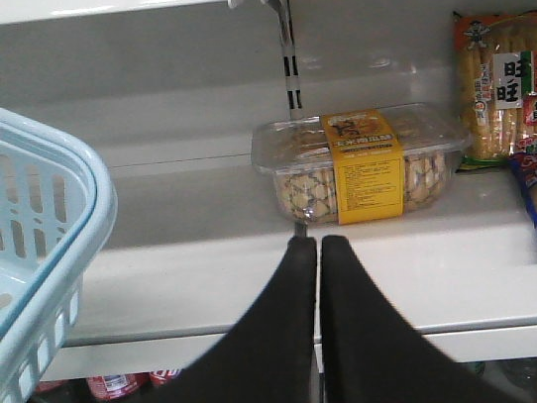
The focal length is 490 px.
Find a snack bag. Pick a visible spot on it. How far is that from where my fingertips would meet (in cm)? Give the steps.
Where the fingertips would meet: pixel (318, 271), depth ≈ 12.0 cm
Snack bag: pixel (507, 110), depth ≈ 62.0 cm
Ahead = object depth − fingertip depth = 62.0 − 12.0 = 50.0 cm
Right of the fingertips ≈ 23.8 cm
Down from the fingertips ≈ -7.8 cm
Distance = √(ahead² + right² + down²) = √(50.0² + 23.8² + (-7.8)²) = 55.9 cm
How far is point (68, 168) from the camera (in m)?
0.293
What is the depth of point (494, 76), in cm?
61.8
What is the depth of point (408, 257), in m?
0.481
